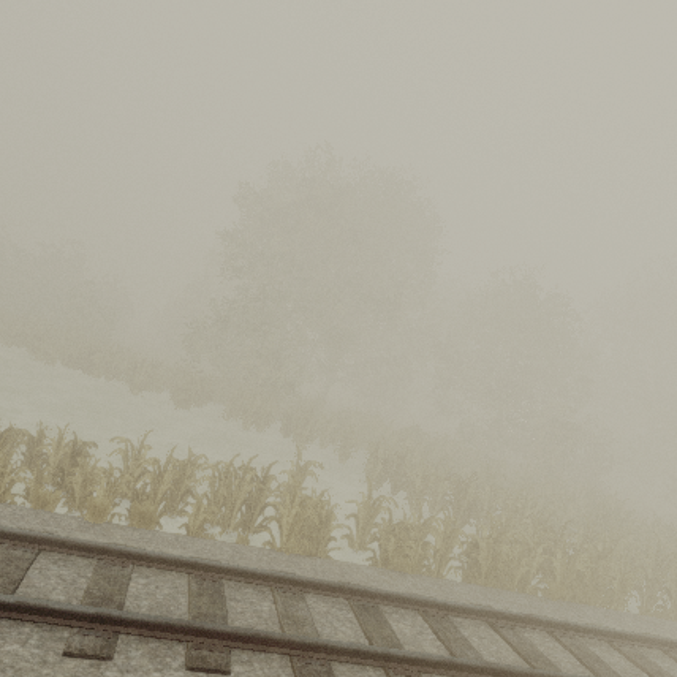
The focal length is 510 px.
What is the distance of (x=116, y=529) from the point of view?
26.3ft

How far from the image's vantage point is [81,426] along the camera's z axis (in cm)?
1662

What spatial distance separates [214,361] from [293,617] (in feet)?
77.3

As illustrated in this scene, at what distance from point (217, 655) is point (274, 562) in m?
3.23

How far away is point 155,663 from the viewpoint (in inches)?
197

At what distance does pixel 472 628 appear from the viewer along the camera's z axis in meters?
7.97

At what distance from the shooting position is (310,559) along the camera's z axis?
921 cm

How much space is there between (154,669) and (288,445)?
17399 mm

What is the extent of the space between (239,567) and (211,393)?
61.5ft

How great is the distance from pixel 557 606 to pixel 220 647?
7.84 metres

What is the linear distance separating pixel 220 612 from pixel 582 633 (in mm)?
6458

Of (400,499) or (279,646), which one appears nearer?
(279,646)

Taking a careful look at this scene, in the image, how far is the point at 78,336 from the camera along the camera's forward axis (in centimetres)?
2979

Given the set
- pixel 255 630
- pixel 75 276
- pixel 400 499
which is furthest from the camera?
pixel 75 276

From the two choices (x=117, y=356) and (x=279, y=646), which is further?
(x=117, y=356)

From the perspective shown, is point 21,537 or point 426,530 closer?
point 21,537

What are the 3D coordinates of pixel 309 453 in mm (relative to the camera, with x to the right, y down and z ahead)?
(-1334, 5029, 21824)

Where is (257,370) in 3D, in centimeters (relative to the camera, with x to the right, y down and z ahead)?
(-441, 177, 2665)

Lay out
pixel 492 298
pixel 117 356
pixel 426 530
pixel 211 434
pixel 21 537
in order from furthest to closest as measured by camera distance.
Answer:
pixel 492 298 → pixel 117 356 → pixel 211 434 → pixel 426 530 → pixel 21 537

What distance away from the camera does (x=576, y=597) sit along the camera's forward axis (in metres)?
11.7

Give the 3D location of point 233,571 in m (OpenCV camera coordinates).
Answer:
(-1.54, 3.40, 7.14)
